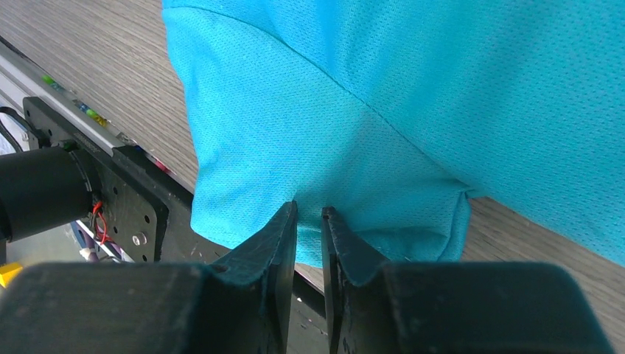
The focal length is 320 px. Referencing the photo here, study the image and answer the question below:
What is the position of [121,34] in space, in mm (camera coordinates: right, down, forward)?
(-123, -92, 201)

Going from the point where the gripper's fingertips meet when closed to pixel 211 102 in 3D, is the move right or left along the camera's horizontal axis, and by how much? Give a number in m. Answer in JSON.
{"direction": "left", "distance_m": 0.049}

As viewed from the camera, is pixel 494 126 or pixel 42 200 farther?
pixel 42 200

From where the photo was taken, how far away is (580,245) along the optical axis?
0.102m

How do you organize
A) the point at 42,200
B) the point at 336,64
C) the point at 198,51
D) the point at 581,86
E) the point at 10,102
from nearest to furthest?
1. the point at 581,86
2. the point at 336,64
3. the point at 198,51
4. the point at 42,200
5. the point at 10,102

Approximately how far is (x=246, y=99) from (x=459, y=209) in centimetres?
10.5

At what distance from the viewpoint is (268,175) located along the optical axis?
0.520ft

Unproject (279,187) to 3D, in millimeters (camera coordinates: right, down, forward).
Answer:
(-17, 5, 157)

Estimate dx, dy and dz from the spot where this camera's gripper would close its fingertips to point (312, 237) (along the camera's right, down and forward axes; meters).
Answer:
(0.002, 0.013, 0.008)

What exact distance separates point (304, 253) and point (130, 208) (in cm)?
15.3

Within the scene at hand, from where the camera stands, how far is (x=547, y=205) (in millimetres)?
98

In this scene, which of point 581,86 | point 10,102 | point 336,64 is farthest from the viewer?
point 10,102

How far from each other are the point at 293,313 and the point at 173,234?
0.355 feet

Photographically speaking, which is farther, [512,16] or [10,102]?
[10,102]

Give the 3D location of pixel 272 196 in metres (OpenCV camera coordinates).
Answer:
(-0.021, 0.009, 0.161)

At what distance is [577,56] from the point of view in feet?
0.279

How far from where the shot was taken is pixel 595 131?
0.287 feet

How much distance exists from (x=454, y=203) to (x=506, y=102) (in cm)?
3.9

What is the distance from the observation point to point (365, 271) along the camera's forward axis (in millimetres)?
75

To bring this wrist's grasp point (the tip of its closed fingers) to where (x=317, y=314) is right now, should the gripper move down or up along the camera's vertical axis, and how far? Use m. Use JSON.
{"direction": "down", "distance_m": 0.058}

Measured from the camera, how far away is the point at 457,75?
0.337 ft

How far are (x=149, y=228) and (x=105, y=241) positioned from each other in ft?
0.307

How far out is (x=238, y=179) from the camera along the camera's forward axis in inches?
6.59

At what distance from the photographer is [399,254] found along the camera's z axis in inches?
5.35

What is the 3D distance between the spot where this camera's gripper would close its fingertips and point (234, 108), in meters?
0.063

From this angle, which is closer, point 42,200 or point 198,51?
point 198,51

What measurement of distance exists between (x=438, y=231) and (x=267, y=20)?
4.45 inches
